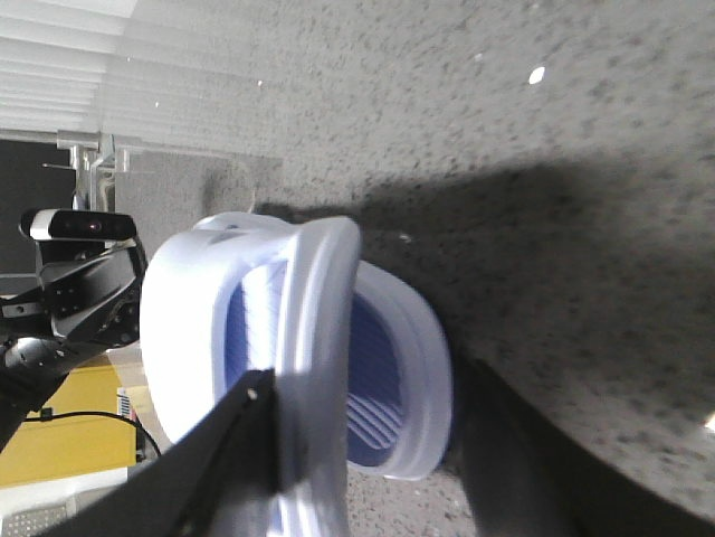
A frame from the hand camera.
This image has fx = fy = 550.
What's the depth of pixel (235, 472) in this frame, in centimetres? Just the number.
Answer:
8.3
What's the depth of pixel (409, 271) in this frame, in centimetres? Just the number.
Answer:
22.2
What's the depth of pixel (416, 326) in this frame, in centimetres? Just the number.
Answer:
18.6
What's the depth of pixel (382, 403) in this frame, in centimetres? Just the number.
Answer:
18.6
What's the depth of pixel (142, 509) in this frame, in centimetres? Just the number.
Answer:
6.7
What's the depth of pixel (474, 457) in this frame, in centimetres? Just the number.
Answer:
10.6
